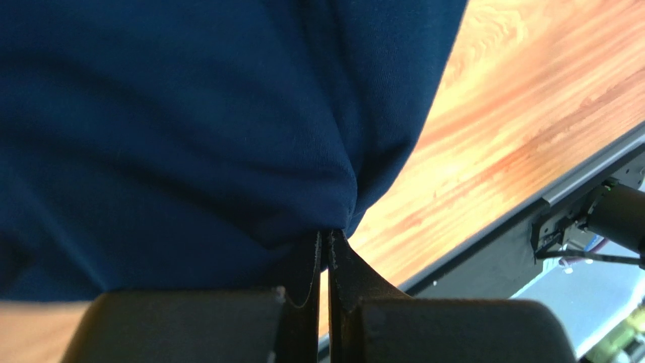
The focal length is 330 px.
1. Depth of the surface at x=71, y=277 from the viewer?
15.3 centimetres.
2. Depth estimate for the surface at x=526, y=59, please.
I'd estimate 24.1 centimetres.
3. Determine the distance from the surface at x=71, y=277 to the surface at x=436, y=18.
roughly 21.2 centimetres
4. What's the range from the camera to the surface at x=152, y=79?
The surface at x=152, y=79 sits about 13.6 centimetres away.
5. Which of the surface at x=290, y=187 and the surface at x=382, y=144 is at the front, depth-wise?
the surface at x=290, y=187
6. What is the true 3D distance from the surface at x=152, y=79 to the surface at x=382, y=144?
Roughly 11.0 centimetres in a straight line.
